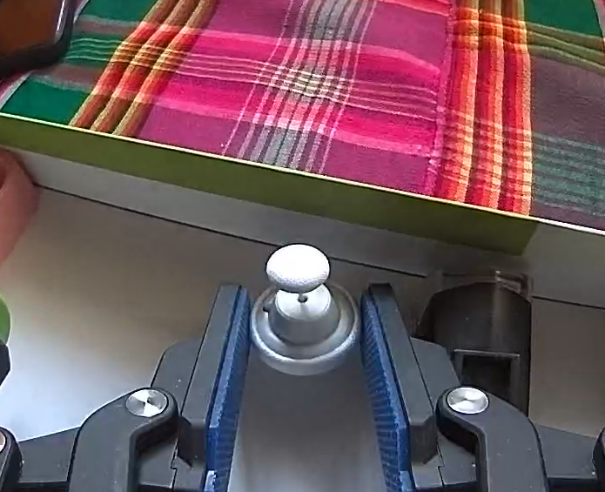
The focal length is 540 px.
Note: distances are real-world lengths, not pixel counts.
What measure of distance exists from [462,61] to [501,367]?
12.2 cm

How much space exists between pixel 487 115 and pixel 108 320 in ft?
0.45

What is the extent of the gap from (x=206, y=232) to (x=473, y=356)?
3.16 inches

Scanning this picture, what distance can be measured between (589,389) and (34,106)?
8.23 inches

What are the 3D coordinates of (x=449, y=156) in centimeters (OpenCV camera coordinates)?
(4.6, -2.7, 16.3)

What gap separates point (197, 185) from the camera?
132mm

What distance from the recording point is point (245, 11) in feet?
0.66

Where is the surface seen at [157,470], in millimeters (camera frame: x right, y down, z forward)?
(-21, 34, 74)

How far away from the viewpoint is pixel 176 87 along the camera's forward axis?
183mm

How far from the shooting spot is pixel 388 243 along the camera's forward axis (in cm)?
13.0

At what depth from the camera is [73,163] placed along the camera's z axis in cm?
14.2

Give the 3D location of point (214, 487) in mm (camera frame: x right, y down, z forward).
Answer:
(-13, 37, 75)

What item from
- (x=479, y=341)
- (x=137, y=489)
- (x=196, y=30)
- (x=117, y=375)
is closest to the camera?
(x=137, y=489)

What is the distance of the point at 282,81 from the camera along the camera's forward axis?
181 mm

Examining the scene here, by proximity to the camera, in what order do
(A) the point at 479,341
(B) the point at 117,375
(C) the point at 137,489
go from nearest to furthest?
1. (C) the point at 137,489
2. (A) the point at 479,341
3. (B) the point at 117,375

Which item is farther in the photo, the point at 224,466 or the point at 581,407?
the point at 581,407

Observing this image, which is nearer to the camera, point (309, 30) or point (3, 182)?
point (3, 182)

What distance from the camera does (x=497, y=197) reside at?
0.506 feet

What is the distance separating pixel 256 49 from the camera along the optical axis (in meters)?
0.19

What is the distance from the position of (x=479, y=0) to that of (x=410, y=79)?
0.07 m

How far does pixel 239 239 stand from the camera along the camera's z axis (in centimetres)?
14.8

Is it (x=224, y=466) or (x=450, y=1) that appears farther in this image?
(x=450, y=1)
